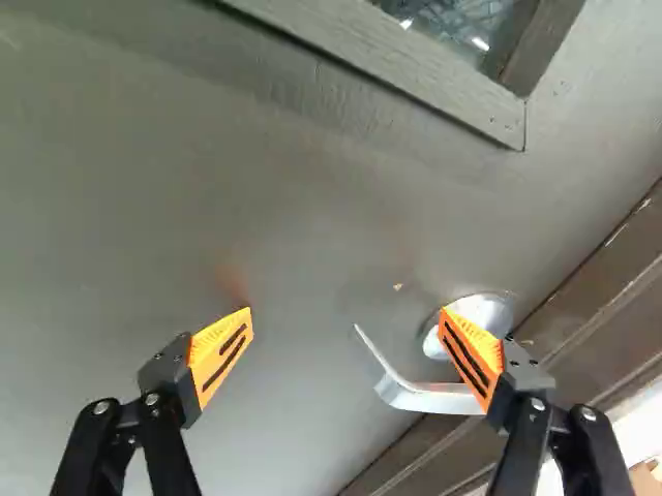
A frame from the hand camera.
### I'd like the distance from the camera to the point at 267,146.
That's 12.5 cm.

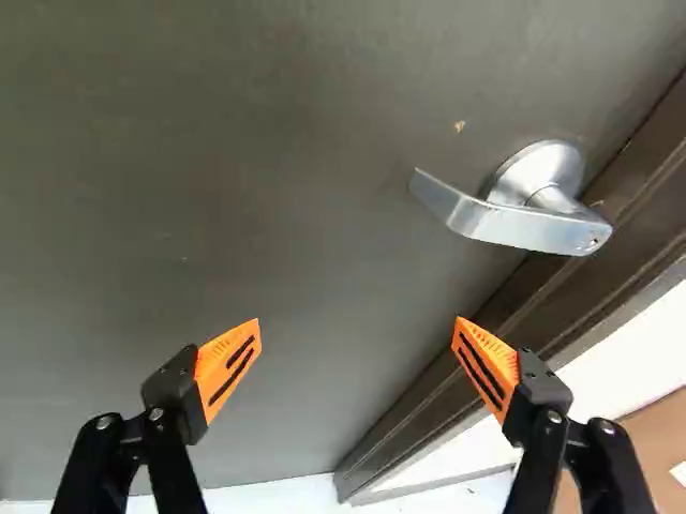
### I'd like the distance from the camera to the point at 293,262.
That's 23.2 cm.

